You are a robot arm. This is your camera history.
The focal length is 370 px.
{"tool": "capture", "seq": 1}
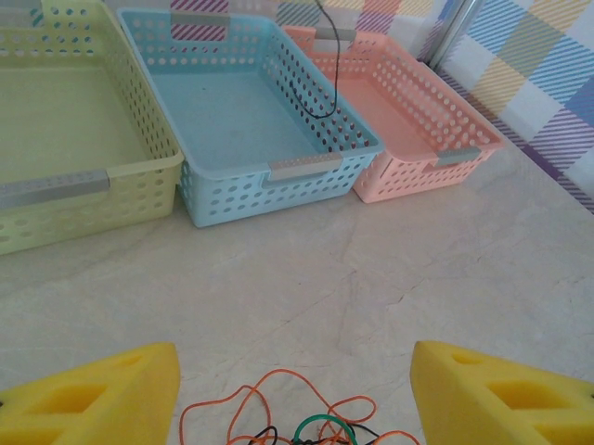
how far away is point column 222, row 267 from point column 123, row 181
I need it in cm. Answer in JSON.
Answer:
{"answer_cm": 11}
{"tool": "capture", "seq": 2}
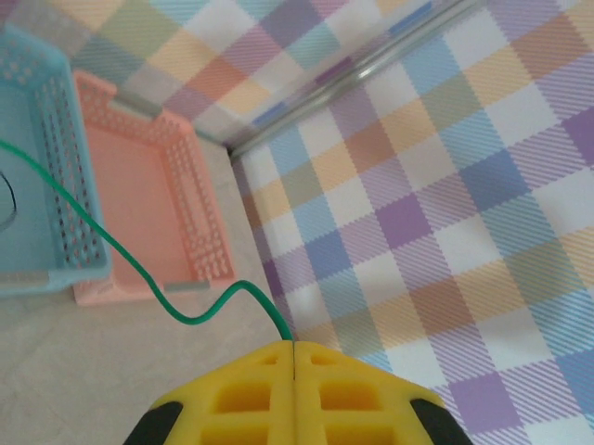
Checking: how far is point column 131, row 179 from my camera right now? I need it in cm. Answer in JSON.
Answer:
{"answer_cm": 56}
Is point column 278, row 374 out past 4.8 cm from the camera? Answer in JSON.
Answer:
{"answer": true}
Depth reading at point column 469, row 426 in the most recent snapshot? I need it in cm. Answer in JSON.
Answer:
{"answer_cm": 63}
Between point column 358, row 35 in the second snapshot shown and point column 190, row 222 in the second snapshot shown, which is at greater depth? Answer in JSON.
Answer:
{"answer": "point column 358, row 35 in the second snapshot shown"}
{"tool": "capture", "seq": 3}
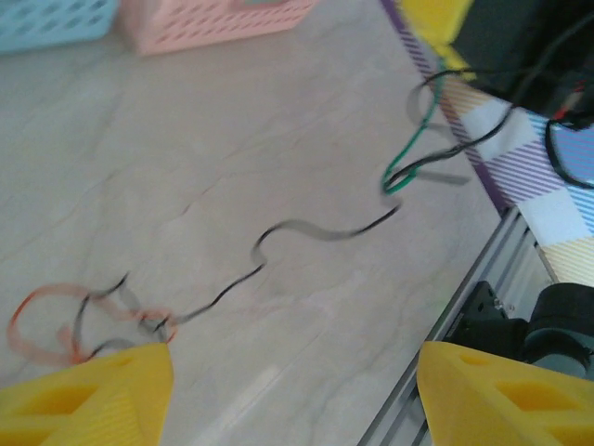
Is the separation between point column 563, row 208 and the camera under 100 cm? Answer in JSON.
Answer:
{"answer": true}
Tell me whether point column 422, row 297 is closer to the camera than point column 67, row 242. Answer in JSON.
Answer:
{"answer": false}
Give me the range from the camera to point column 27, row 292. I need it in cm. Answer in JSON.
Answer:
{"answer_cm": 20}
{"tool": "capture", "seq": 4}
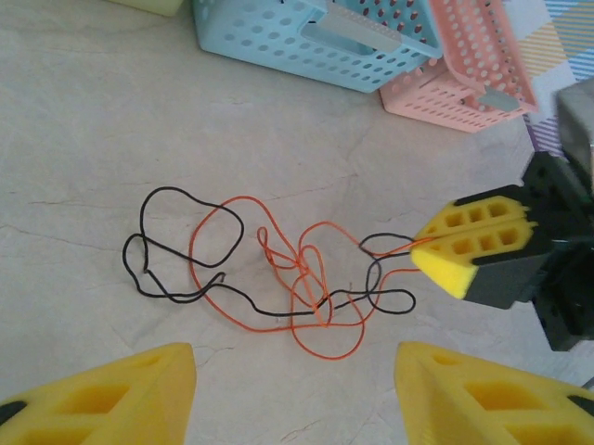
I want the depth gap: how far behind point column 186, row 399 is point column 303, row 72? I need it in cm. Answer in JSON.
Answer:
{"answer_cm": 24}
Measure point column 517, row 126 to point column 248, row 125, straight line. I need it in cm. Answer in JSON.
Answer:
{"answer_cm": 55}
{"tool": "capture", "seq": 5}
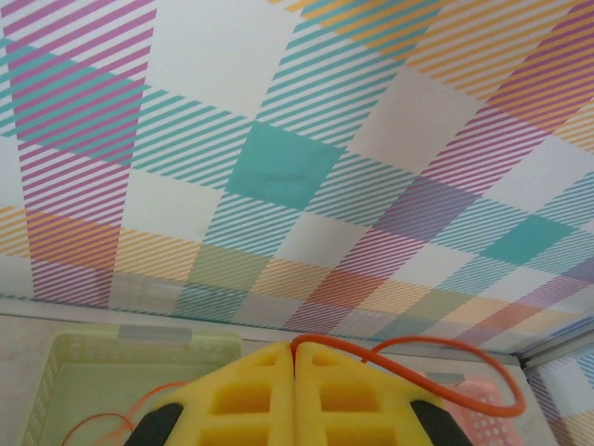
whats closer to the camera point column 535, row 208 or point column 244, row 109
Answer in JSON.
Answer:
{"answer": "point column 244, row 109"}
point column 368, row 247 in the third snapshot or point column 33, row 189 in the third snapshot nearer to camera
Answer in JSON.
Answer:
{"answer": "point column 33, row 189 in the third snapshot"}
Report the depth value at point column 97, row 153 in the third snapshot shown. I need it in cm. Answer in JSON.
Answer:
{"answer_cm": 25}
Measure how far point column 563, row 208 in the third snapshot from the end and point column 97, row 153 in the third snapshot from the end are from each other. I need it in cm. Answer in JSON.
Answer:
{"answer_cm": 65}
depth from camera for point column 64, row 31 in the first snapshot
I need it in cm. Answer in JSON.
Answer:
{"answer_cm": 42}
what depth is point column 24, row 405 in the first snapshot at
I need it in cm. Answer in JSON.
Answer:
{"answer_cm": 6}
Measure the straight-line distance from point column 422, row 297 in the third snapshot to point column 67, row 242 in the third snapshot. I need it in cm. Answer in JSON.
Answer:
{"answer_cm": 34}
